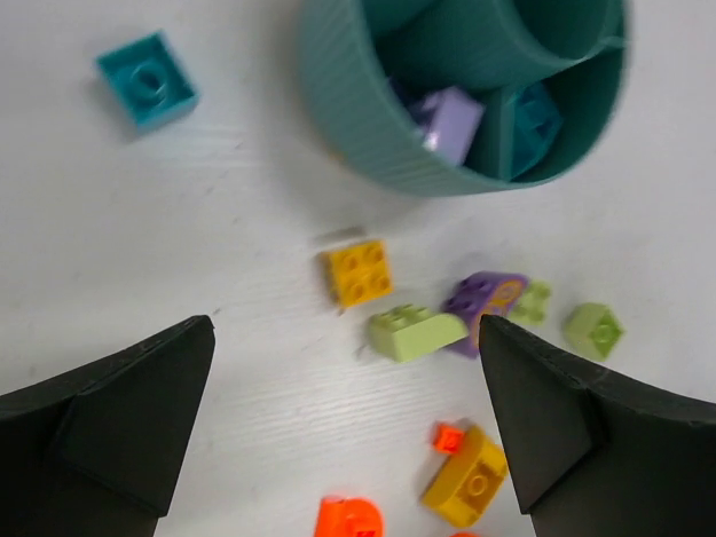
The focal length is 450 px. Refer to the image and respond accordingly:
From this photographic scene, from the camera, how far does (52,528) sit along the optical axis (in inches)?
2.99

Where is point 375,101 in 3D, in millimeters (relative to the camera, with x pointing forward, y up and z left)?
(171, 64, -7)

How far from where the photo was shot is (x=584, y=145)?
0.214m

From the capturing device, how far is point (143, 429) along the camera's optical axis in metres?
0.105

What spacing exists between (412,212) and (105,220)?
0.169 m

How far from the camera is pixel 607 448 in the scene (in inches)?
2.83

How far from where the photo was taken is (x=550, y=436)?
0.308 ft

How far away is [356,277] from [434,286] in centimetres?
6.7

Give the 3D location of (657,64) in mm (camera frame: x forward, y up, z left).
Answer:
(370, 169, -248)

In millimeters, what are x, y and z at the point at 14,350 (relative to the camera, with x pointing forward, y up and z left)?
(199, -37, 154)

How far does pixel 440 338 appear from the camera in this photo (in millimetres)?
257

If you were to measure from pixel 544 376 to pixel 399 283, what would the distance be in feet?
0.603

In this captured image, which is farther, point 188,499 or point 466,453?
point 466,453

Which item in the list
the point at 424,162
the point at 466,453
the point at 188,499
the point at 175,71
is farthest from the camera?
the point at 466,453

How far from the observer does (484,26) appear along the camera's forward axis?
164mm

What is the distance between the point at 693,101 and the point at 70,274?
492mm

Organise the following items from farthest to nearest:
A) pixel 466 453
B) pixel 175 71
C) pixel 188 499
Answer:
pixel 466 453
pixel 188 499
pixel 175 71

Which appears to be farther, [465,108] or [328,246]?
[328,246]

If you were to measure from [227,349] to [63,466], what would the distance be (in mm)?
162

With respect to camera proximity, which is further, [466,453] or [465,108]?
[466,453]

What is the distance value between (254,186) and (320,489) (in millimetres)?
180

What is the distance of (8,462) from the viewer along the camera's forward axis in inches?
2.57

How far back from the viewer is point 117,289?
215 millimetres
